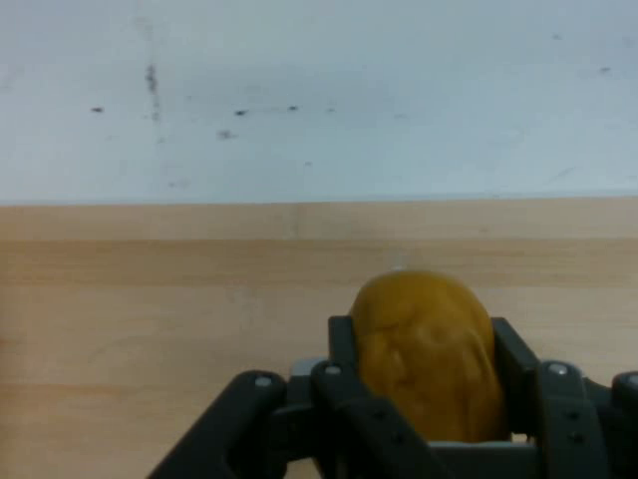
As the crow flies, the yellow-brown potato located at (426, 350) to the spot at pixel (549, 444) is 2.0 inches.
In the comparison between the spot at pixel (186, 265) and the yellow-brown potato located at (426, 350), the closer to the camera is the yellow-brown potato located at (426, 350).
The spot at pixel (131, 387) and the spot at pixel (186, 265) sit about 2.5 inches from each other.
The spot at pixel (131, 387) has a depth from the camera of 11.2 inches.
